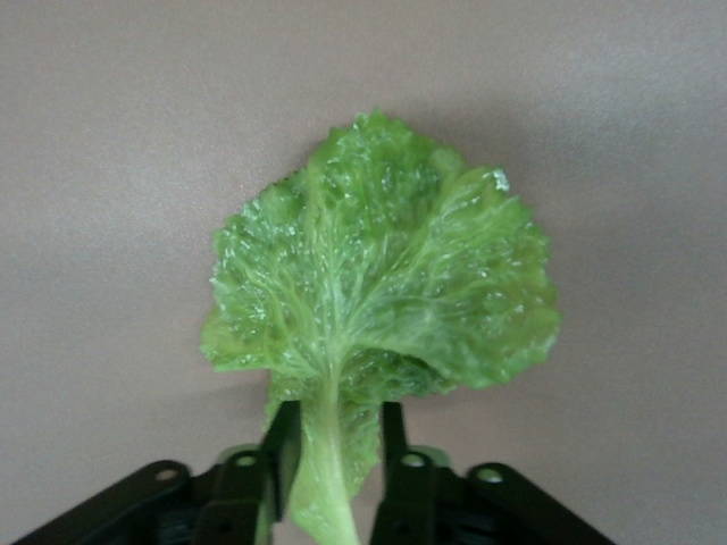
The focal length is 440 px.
How far does pixel <207, 207> lie from the point of view of this shot (m)? Leave out the unit. Answer: 0.168
Estimate how far from the lens the green leaf at <381, 274> is. Measure in m. Leave out the unit. Answer: 0.158
Depth check: which is nearer the camera, pixel <169, 506> or pixel <470, 143>? Answer: pixel <169, 506>
In this photo, does pixel <381, 369> lie less than 0.1 meters from the point the shot was taken from? Answer: no
What depth would a depth sensor at the camera report for pixel <32, 24> (m)? Leave out the unit. Answer: 0.153
Distance from camera to pixel <94, 428>: does it exceed 0.096 meters? Answer: yes
How far does the camera sit from pixel <535, 243> (m)? Leave out the unit. Answer: 0.154
